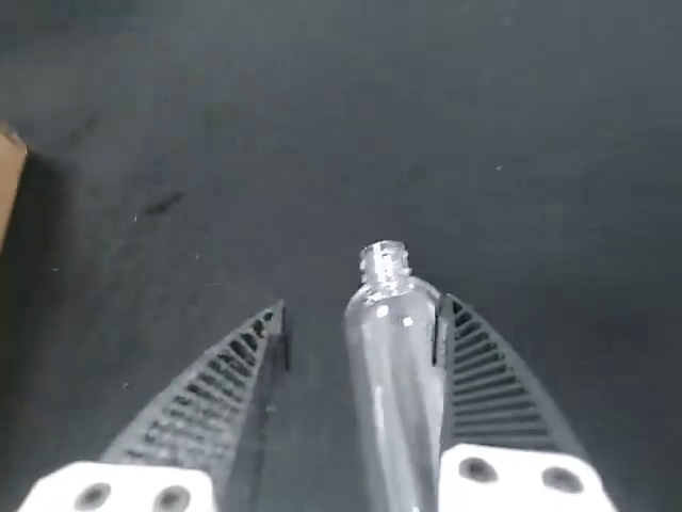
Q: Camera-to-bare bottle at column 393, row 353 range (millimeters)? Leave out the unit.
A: 159
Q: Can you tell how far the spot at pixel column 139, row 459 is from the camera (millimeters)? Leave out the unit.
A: 83
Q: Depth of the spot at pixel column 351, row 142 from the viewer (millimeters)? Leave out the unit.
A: 251
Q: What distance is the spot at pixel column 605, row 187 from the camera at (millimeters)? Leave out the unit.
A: 227
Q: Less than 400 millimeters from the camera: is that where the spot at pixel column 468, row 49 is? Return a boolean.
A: True
